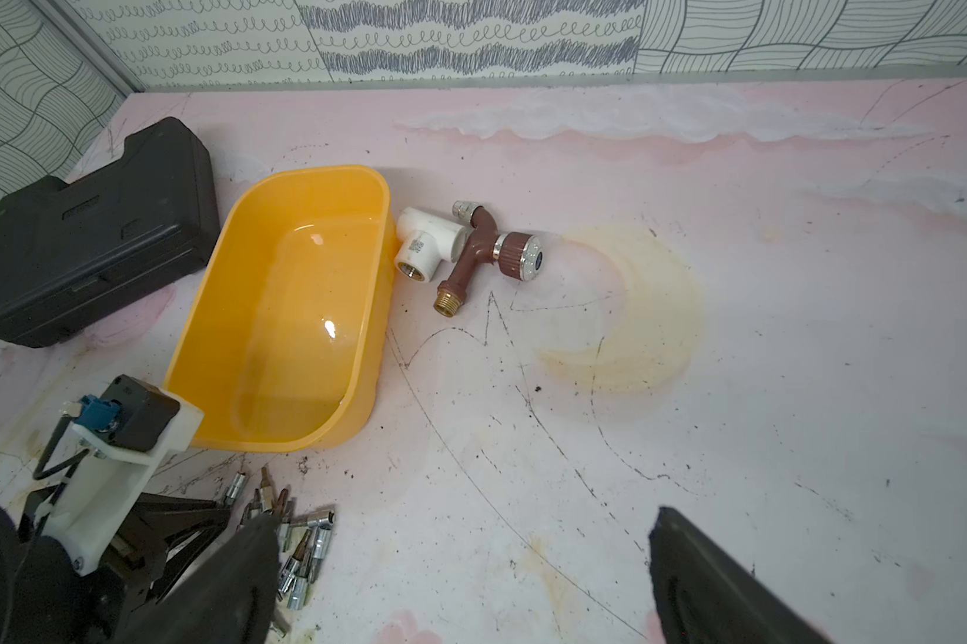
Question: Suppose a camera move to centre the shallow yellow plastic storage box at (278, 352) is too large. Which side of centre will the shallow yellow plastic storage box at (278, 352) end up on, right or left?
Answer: Right.

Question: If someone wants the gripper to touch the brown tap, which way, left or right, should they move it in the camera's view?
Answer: Right.

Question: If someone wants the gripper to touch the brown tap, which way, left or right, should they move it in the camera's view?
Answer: Right.

